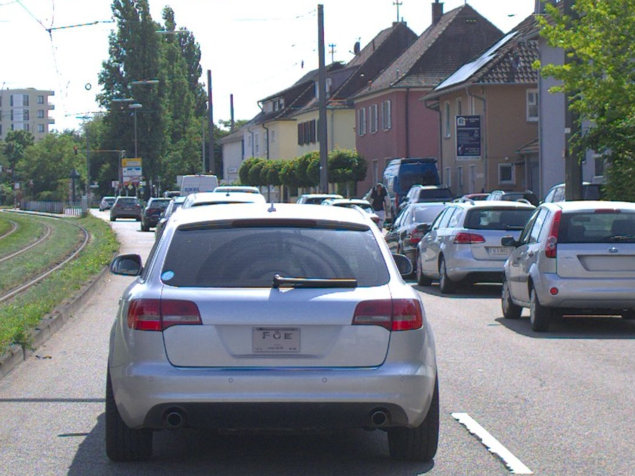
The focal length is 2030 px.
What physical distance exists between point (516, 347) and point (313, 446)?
1004cm

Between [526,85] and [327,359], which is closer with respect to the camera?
[327,359]

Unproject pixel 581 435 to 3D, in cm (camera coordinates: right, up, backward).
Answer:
(170, -126, -1313)

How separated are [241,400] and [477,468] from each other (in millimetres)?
1970

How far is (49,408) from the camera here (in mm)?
14572

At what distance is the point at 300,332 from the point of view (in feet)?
33.5

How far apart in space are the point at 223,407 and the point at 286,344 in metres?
0.50

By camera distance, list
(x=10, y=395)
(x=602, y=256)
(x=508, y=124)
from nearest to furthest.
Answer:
(x=10, y=395), (x=602, y=256), (x=508, y=124)

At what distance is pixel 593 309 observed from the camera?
75.7 ft

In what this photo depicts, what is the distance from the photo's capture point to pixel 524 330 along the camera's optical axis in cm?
2340

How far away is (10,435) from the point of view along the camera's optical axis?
12.9m

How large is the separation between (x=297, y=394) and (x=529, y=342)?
11405 millimetres

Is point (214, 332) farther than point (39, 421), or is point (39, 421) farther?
point (39, 421)

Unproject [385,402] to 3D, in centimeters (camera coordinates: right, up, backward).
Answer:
(34, -82, -1019)

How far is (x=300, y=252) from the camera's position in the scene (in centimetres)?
1034

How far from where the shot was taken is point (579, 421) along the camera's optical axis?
1383cm

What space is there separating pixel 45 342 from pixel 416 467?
841 centimetres

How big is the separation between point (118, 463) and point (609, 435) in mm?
3730

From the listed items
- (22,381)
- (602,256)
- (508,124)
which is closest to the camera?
(22,381)

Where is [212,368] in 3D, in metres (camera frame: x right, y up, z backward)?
(-0.52, -0.65, -10.20)

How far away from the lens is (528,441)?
12722 mm

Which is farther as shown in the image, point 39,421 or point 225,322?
point 39,421

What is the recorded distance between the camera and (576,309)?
75.0 ft
